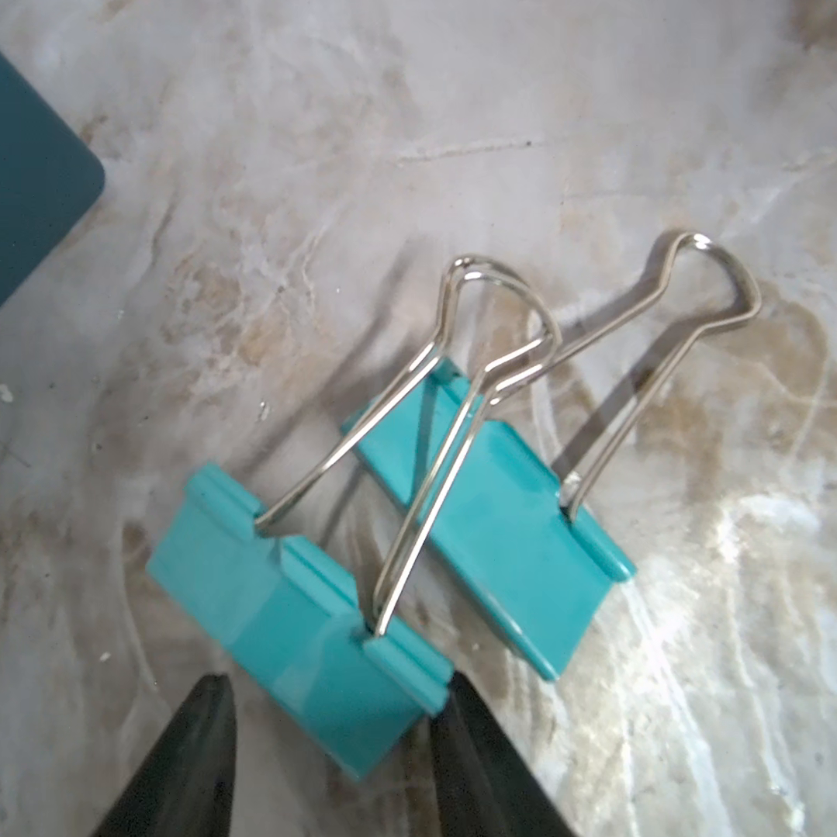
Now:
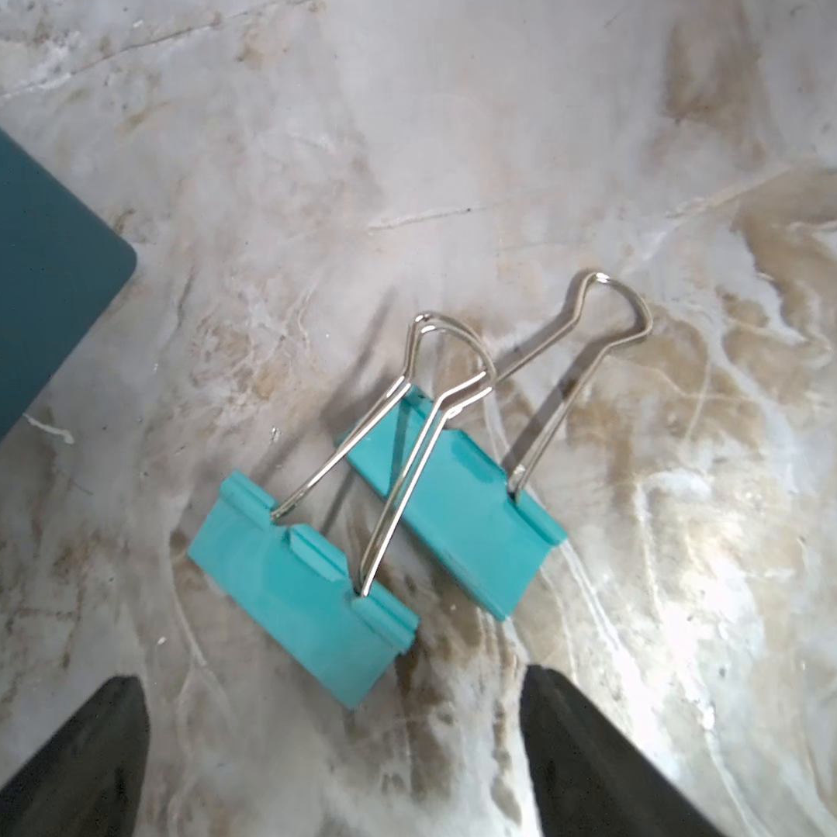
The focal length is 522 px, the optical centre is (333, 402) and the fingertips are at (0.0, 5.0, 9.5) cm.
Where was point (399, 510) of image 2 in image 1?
[425, 525]
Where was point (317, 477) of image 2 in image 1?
[317, 473]
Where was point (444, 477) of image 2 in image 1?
[478, 483]
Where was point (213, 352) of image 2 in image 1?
[193, 301]
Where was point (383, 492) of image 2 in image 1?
[402, 498]
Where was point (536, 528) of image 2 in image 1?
[595, 557]
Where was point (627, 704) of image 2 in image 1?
[693, 789]
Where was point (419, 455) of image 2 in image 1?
[451, 454]
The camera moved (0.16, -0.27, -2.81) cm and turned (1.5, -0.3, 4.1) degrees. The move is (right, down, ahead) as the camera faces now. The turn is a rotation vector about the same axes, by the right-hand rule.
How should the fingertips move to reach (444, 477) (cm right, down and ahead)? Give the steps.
Same point in image 1: (478, 483)
Lens distortion: small
Corrected for the turn = (478, 483) rotated by (-1.5, 0.3, -4.1) degrees = (488, 486)
Shift in x = 488 - 444 = 44 px
Pixels from centre = 488 - 333 = 155 px
Depth = (focal length × move right - pixels from centre × move ahead) / shift = (522 × 0.16 - 155 × (-2.81)) / 44 = (83.52 - (-435.55)) / 44 = 519.07 / 44 = 11.8 cm
Right of the camera = (x - centre x) × depth / focal length = (444 - 333) × 11.8 / 522 = 2.5 cm
Down from the camera = (y - centre y) × depth / focal length = (477 - 402) × 11.8 / 522 = 1.7 cm
From the fingertips = (right, down, depth) - fingertips = (2.5, 1.7, 11.8) - (0.0, 5.0, 9.5) = (2.5, -3.3, 2.3) cm
Between the fingers? no
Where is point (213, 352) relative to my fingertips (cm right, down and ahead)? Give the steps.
Same point in image 1: (193, 301)
Lens distortion: small
Corrected for the turn = (193, 301) rotated by (-1.5, 0.3, -4.1) degrees = (190, 325)
Shift in y = 325 - 352 = -27 px
Pixels from centre = 325 - 402 = -77 px
Depth = (focal length × move down - pixels from centre × move ahead) / shift = (522 × (-0.27) - (-77) × (-2.81)) / (-27) = (-140.94 - 216.37) / (-27) = -357.31 / (-27) = 13.2 cm
Right of the camera = (x - centre x) × depth / focal length = (213 - 333) × 13.2 / 522 = -3.0 cm
Down from the camera = (y - centre y) × depth / focal length = (352 - 402) × 13.2 / 522 = -1.3 cm
From the fingertips = (right, down, depth) - fingertips = (-3.0, -1.3, 13.2) - (0.0, 5.0, 9.5) = (-3.0, -6.3, 3.7) cm
Between the fingers? no
